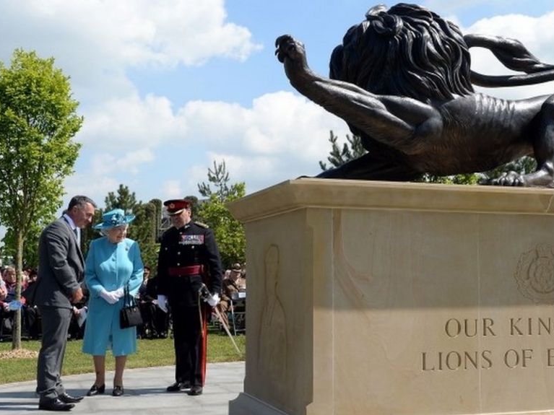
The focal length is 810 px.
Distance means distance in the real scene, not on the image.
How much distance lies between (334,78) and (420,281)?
1.81 meters

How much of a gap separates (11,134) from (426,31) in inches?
365

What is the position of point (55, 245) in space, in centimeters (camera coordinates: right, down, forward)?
(-203, 34, 750)

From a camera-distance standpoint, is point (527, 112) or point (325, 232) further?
point (527, 112)

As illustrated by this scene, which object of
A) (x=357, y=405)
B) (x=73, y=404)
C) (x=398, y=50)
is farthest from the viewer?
(x=73, y=404)

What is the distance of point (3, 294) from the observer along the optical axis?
835 centimetres

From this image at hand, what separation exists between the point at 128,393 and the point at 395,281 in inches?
174

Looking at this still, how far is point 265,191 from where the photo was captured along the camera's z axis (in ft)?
15.9

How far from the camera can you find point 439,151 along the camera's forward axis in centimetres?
533

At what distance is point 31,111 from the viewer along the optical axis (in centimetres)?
1332

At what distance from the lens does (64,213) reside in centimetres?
791

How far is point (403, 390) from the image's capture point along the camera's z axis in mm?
4620

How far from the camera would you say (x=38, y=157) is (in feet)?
43.2

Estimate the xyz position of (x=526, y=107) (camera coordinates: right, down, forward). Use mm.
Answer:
(1730, -690, 5595)

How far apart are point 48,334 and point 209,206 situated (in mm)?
37609

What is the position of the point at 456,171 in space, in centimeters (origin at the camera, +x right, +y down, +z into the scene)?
(123, -25, 558)

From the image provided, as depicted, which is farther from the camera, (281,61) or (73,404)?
(73,404)

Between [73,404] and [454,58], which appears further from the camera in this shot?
[73,404]

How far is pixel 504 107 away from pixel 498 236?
107 centimetres

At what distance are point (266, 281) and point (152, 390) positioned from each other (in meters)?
3.89

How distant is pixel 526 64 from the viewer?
6119 millimetres

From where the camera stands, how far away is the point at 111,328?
8.18m

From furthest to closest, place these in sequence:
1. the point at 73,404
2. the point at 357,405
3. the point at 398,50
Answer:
the point at 73,404 > the point at 398,50 > the point at 357,405
